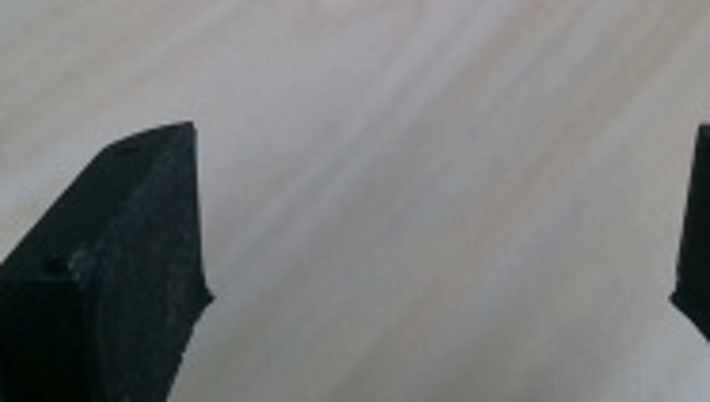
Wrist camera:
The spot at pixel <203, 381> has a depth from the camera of 0.138 meters.
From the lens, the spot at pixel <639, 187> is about 0.157 meters away.
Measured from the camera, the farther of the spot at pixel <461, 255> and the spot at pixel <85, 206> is the spot at pixel <461, 255>.
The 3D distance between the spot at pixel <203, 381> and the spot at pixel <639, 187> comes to 0.087 meters.
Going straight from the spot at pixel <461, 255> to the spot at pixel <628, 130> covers 0.045 meters.
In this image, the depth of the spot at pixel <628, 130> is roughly 0.162 meters.
